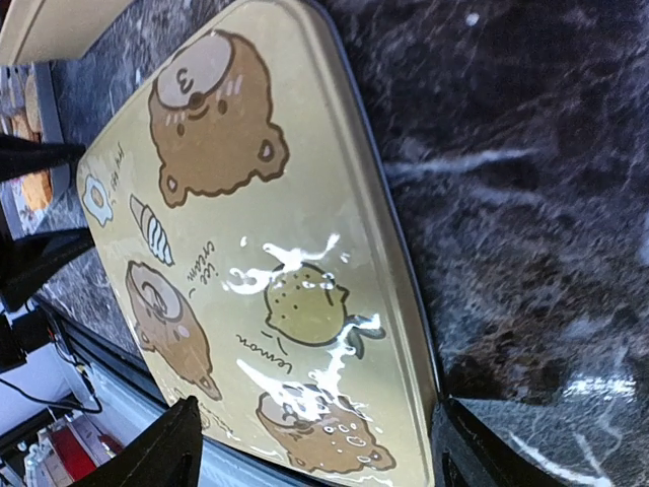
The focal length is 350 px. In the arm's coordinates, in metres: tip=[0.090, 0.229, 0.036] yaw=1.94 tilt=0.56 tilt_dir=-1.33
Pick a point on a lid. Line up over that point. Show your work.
Lid: at (233, 190)
Going straight down, the gripper lands at: (345, 385)
Error right in the image ≈ -0.040 m
Error up in the image ≈ 0.060 m
Image right, in the arm's axes = (cos(yaw), sin(yaw)) = (cos(1.94), sin(1.94)) = (-0.361, 0.933)
Image up, in the arm's axes = (-sin(yaw), cos(yaw)) = (-0.933, -0.361)
Move = error right · image right + error up · image up = -0.040 · (-0.361, 0.933) + 0.060 · (-0.933, -0.361) = (-0.042, -0.059) m
Goal = tip + move = (0.090, 0.229) + (-0.042, -0.059) = (0.048, 0.170) m
Length of the move = √((-0.042)² + (-0.059)²) = 0.072 m
Lined up to begin with (within 0.02 m)? 0.072 ≥ 0.02, so no
